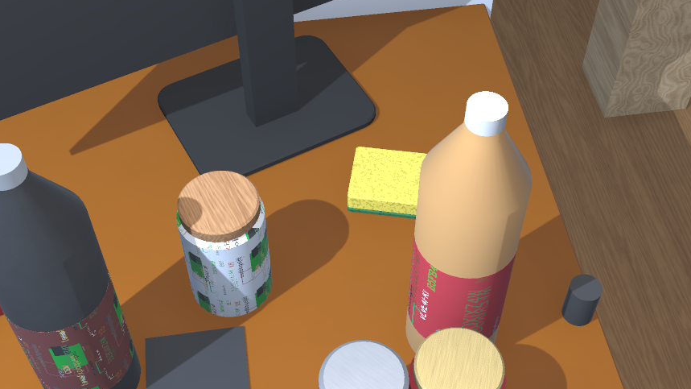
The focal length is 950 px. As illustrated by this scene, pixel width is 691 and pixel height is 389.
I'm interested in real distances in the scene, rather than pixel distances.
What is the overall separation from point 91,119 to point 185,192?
303 millimetres

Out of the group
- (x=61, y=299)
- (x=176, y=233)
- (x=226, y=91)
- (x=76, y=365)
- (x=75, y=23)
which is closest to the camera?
(x=61, y=299)

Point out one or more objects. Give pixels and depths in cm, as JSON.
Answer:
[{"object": "cylinder", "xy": [582, 300], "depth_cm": 89.3}, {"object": "jar", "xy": [224, 242], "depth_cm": 84.0}, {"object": "bottle", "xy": [55, 283], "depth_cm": 70.3}]

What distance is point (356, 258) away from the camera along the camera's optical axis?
0.979 m

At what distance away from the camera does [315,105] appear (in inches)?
43.42

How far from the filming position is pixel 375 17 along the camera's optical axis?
3.990ft

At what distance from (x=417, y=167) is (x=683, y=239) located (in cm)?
113.6

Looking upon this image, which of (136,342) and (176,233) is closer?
(136,342)

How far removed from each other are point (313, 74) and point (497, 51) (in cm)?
23.3

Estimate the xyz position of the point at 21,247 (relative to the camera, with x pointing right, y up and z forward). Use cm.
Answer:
(-23.2, -3.8, 67.7)

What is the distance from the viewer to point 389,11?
1.221 metres

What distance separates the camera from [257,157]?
105.3 cm

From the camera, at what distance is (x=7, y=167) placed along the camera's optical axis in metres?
0.647

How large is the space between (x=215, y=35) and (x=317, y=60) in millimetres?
190

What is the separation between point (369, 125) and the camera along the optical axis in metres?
1.097

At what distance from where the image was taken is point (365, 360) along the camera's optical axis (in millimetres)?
780

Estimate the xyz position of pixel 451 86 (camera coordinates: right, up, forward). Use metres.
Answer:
(0.127, 0.129, 1.137)

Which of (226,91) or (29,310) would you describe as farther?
(226,91)
